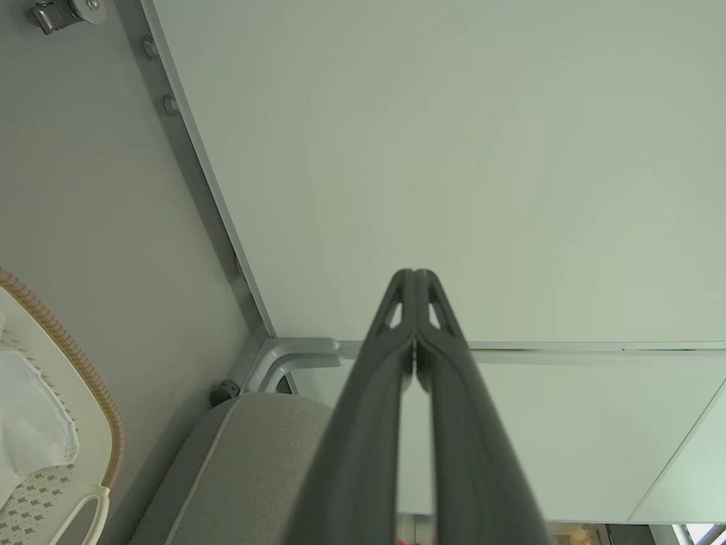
Question: From the camera's point of view, is the spot at (386, 68) more than 9 inches away? True or false?
Answer: True.

Question: How far back from the lens is the spot at (92, 51)? Answer in a sentence.
Answer: The spot at (92, 51) appears at a camera distance of 21.7 inches.

Question: The spot at (538, 413) is how far from the camera? Answer in a sentence.
Answer: The spot at (538, 413) is at a depth of 38.8 inches.

